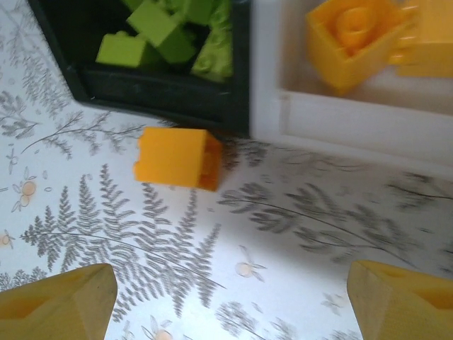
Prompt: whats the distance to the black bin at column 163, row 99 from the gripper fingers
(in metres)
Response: It's 0.101 metres.

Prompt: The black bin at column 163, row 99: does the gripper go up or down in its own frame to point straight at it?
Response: In the end effector's frame, pointing straight at the black bin at column 163, row 99 requires the gripper to move up.

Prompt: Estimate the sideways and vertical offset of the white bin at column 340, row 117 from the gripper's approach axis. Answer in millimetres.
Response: It's 48 millimetres right and 42 millimetres up in the gripper's frame.

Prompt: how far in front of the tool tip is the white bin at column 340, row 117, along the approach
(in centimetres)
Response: About 4.9 centimetres.

